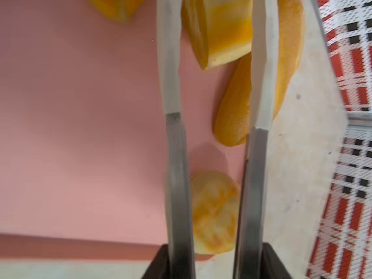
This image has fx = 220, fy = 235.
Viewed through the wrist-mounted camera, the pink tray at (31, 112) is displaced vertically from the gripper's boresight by 1.6 inches up.
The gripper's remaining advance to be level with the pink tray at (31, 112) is 2.5 inches.
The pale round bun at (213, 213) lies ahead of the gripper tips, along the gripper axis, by 3.3 inches.
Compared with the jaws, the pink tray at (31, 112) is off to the left.
